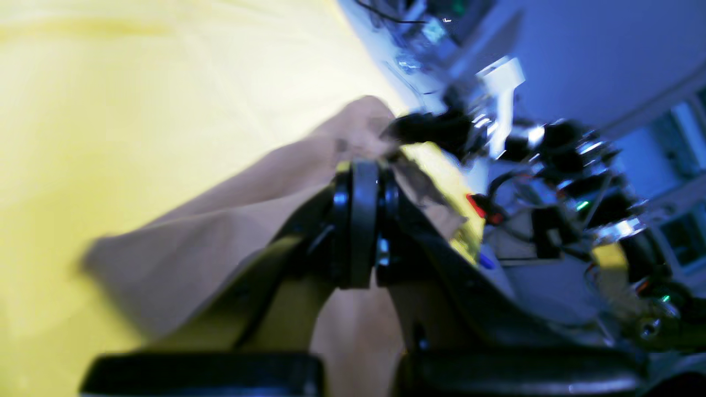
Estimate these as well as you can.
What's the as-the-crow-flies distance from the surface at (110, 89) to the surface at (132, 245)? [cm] 10.9 centimetres
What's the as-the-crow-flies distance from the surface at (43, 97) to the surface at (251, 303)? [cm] 18.4 centimetres
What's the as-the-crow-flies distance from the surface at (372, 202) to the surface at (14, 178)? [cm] 15.5 centimetres
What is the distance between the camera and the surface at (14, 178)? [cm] 12.5 centimetres
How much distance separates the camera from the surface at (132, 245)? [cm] 13.6 centimetres
